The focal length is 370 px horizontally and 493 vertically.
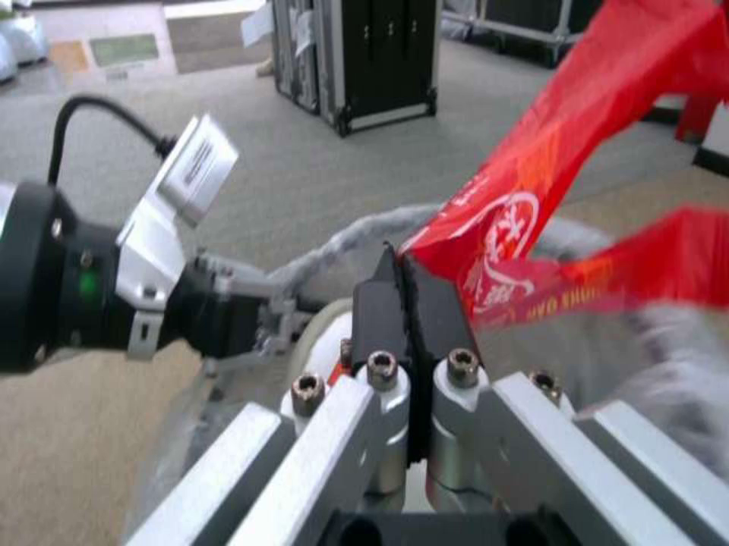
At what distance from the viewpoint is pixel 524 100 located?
187.3cm
